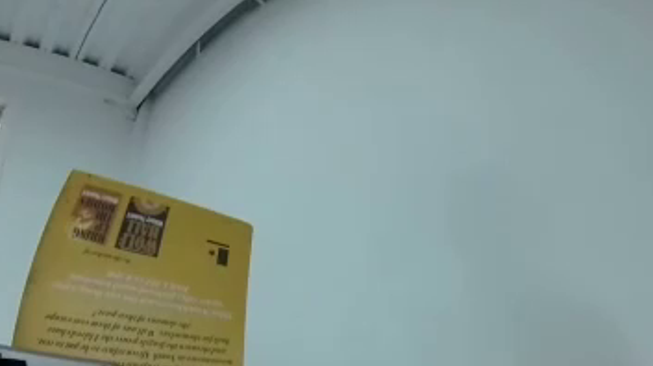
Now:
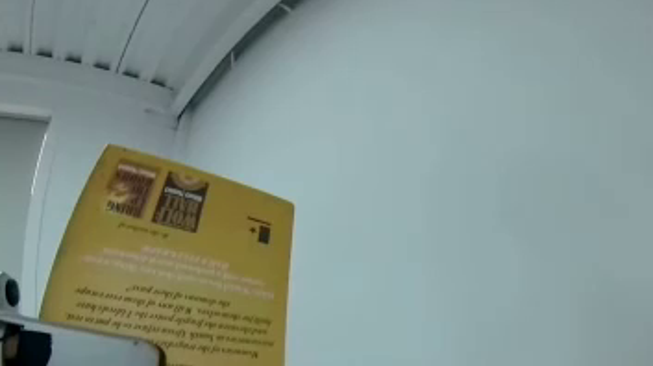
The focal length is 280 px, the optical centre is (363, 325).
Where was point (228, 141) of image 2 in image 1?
[190, 135]
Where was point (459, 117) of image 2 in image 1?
[435, 125]
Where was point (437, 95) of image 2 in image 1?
[414, 101]
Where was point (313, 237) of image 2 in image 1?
[285, 237]
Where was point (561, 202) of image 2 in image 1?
[529, 211]
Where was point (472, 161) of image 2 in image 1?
[447, 169]
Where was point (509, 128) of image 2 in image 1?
[483, 139]
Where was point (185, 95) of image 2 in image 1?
[147, 84]
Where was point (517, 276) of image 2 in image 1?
[488, 279]
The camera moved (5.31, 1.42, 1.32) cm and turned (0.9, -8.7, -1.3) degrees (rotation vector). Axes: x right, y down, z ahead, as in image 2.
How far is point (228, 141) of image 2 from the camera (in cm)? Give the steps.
Same point in image 1: (190, 135)
Lens distortion: too large to triangulate
Depth by eye ≈ 128.7 cm
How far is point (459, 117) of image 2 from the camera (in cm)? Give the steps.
Same point in image 1: (435, 125)
Lens distortion: too large to triangulate
Depth by eye ≈ 58.7 cm
